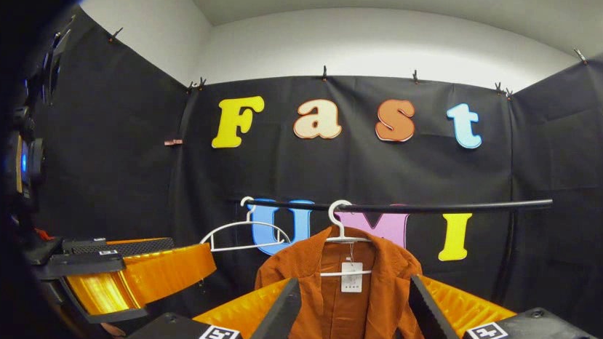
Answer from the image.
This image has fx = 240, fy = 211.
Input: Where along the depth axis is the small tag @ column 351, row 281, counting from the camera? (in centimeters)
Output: Around 49.3 cm.
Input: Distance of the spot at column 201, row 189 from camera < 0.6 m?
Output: No.
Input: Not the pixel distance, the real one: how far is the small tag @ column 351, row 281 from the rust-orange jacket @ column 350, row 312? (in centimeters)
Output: Around 10.6 cm.
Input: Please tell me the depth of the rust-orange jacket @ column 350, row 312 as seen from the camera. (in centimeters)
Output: Around 47.4 cm.
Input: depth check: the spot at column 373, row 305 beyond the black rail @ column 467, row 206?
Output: Yes.
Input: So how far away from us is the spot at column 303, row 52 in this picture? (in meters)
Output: Around 1.584 m.
